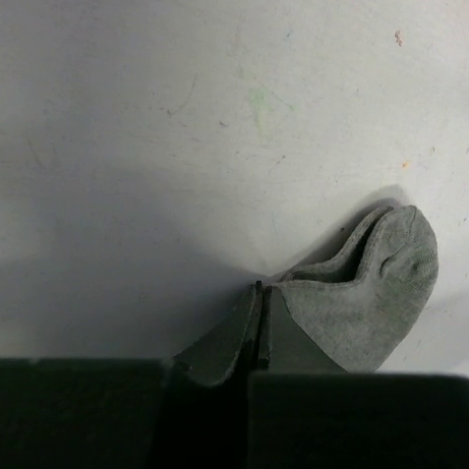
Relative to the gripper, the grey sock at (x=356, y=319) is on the right.
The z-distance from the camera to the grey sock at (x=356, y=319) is 0.19 meters.
